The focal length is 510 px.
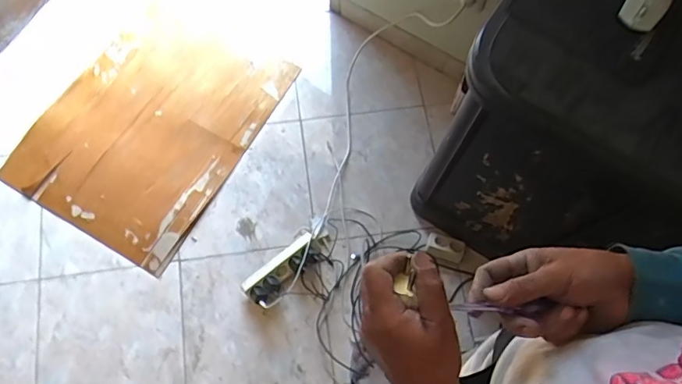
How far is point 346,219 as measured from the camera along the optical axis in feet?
5.103

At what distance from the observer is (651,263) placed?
436 millimetres

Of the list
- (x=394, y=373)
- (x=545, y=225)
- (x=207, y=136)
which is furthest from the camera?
(x=207, y=136)

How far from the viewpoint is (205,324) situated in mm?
1452

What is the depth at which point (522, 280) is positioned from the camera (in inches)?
17.15

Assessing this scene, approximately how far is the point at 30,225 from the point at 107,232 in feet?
0.773

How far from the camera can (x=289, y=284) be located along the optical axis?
144.4 cm

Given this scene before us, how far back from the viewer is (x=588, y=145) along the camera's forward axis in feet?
2.521

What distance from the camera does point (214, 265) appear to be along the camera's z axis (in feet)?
4.949

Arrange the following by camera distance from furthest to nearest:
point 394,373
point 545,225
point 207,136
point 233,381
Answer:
point 207,136, point 233,381, point 545,225, point 394,373

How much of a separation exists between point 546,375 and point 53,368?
1.409 m

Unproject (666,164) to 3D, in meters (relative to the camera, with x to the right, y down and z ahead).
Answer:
(0.464, -0.040, 0.727)

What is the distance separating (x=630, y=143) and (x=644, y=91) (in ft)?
0.353

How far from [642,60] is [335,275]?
95.9 cm

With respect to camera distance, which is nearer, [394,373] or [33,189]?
[394,373]

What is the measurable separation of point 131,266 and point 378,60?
105.8cm

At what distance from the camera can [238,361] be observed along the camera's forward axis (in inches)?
56.10

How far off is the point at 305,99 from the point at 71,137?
756 millimetres

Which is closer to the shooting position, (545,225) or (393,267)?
(393,267)

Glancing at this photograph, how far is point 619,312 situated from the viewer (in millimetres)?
433

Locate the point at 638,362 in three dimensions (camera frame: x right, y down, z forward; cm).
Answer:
(22.3, 12.8, 38.1)

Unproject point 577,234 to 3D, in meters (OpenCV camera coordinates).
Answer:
(0.515, 0.093, 1.108)
